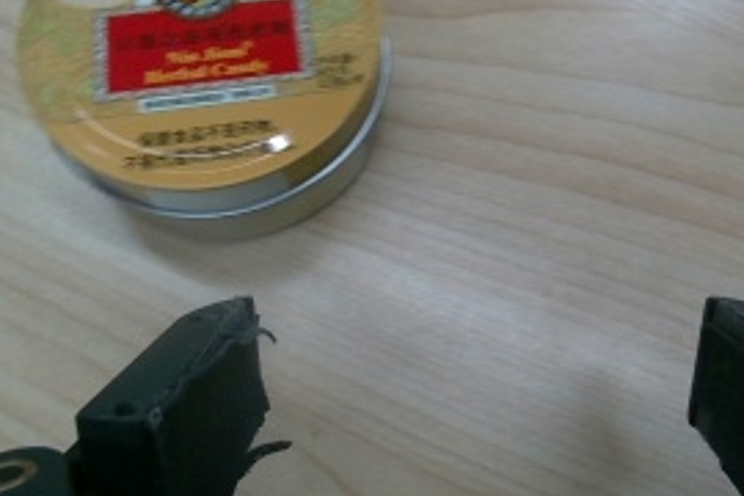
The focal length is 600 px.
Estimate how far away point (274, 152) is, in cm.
10.7
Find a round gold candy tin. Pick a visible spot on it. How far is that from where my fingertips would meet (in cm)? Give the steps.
Where the fingertips would meet: pixel (476, 334), depth ≈ 11.2 cm
Round gold candy tin: pixel (205, 75), depth ≈ 11.1 cm
Forward = object depth − fingertip depth = 11.1 − 11.2 = -0.1 cm
Right of the fingertips ≈ -5.1 cm
Down from the fingertips ≈ -4.8 cm
Straight-line distance = √(forward² + right² + down²) = √((-0.1)² + (-5.1)² + (-4.8)²) = 7.0 cm
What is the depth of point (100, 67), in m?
0.111
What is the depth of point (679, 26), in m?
0.149
